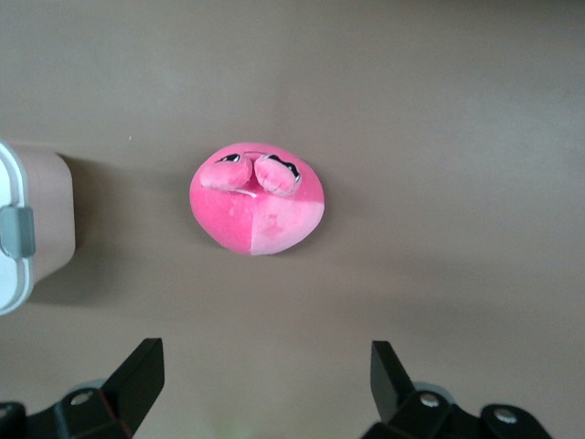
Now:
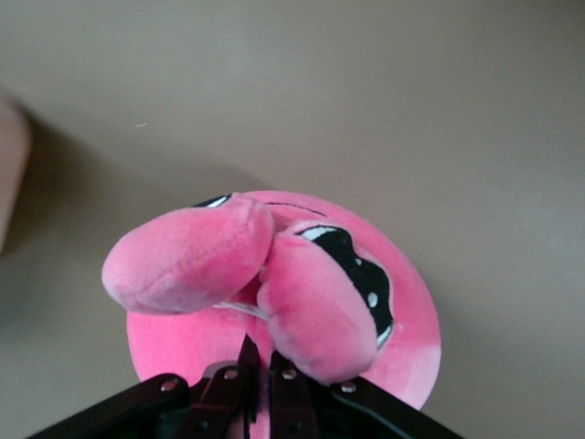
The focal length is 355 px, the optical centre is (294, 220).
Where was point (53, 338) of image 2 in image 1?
[125, 288]
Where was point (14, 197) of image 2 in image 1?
[73, 210]
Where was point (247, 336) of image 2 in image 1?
moved
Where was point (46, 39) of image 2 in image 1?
[59, 114]
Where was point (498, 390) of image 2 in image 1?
[389, 213]
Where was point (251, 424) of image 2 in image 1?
moved
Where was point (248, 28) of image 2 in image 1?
[167, 64]
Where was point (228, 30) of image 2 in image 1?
[156, 69]
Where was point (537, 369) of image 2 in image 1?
[406, 192]
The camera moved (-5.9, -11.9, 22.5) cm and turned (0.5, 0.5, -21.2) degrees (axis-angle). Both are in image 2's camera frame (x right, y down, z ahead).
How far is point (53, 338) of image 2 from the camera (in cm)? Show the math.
Match in image 1: (125, 288)
Lens distortion: small
Without the rotation = (125, 288) rotated by (-0.5, -0.5, 21.2) degrees = (107, 225)
Shift in y = 225 - 338 = -113 px
Pixels from centre = 225 - 220 = 5 px
Depth = (focal length · move down - pixels from centre · move ahead) / shift = (355 · (-11.9) - 5 · 22.5) / (-113) = (-4224.5 - 112.5) / (-113) = -4337 / (-113) = 38.4 cm
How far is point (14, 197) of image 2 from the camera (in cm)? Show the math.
Match in image 1: (73, 210)
Lens distortion: small
Without the rotation = (73, 210) rotated by (-0.5, -0.5, 21.2) degrees = (87, 133)
Shift in x = 87 - 14 = 73 px
Pixels from centre = 87 - 294 = -207 px
Depth = (focal length · move right - pixels from centre · move ahead) / shift = (355 · (-5.9) - (-207) · 22.5) / 73 = (-2094.5 - (-4657.5)) / 73 = 2563 / 73 = 35.1 cm
